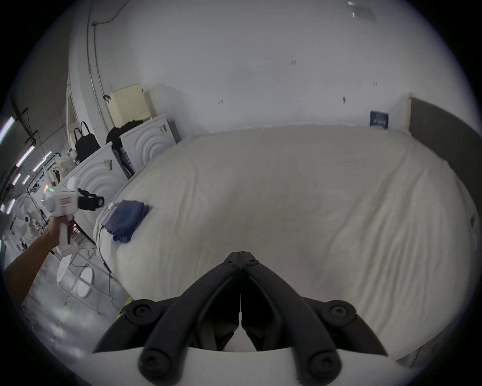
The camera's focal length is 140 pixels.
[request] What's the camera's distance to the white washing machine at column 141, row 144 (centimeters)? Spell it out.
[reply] One hundred centimetres
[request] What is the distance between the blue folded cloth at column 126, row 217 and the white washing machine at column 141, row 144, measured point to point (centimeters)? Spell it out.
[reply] Eighty-nine centimetres
